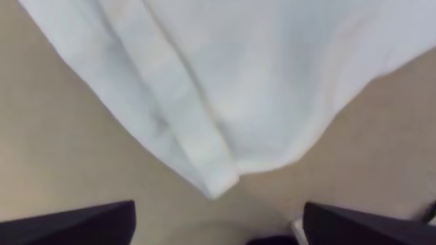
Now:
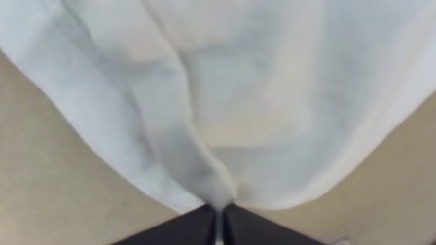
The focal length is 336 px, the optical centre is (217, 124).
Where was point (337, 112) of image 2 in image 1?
[302, 98]
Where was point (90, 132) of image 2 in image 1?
[119, 111]
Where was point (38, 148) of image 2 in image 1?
[78, 124]
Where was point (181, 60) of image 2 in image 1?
[186, 60]
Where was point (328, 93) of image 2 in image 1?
[294, 84]
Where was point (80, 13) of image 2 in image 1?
[116, 25]
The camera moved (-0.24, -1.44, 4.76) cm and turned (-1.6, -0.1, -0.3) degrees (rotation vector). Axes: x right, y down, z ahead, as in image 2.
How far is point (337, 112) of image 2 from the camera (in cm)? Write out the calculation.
Same point in image 1: (302, 98)
Lens distortion: too large to triangulate
Depth ~ 13.5 cm
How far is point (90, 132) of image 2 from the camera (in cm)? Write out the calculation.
Same point in image 1: (119, 111)
Lens distortion: too large to triangulate
Depth ~ 11.7 cm
